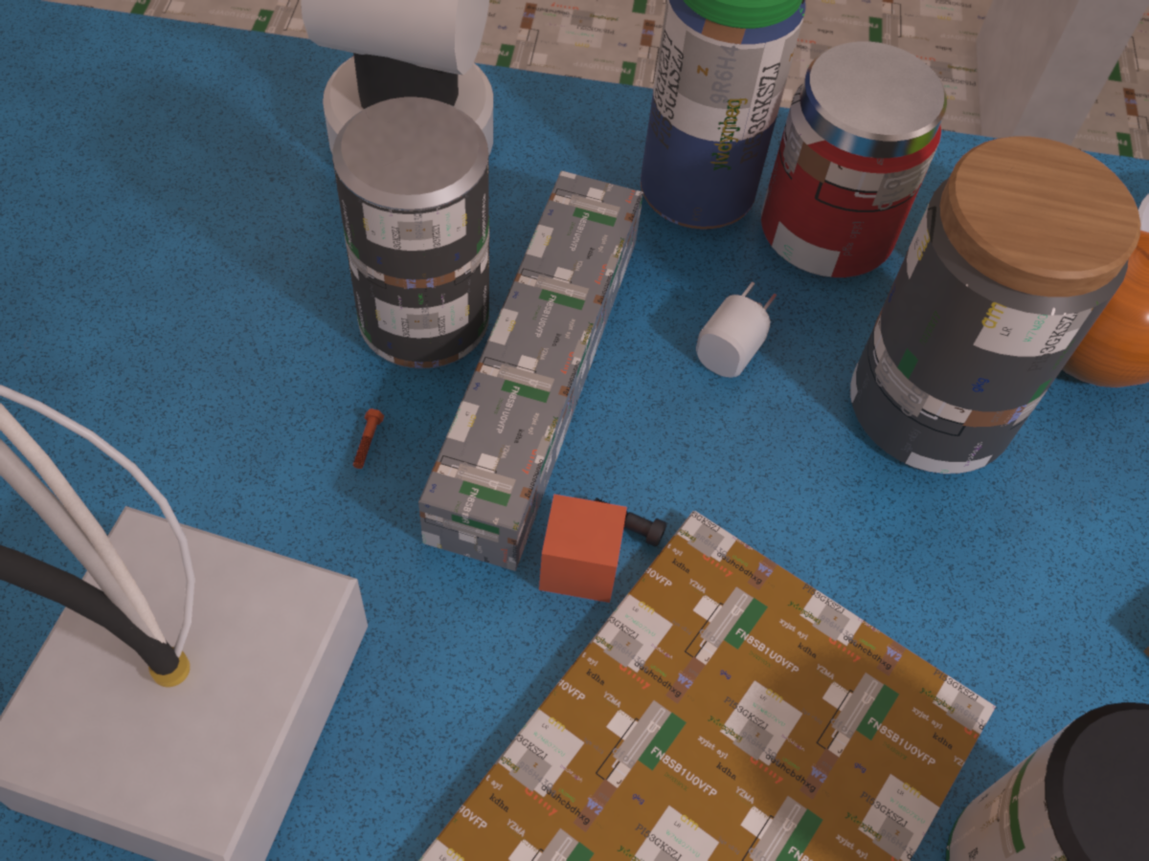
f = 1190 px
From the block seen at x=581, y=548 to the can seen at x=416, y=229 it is 0.15 m.
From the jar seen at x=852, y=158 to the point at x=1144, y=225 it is 0.19 m.
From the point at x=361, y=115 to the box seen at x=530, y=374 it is 0.14 m.
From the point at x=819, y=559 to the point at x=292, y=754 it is 0.25 m.
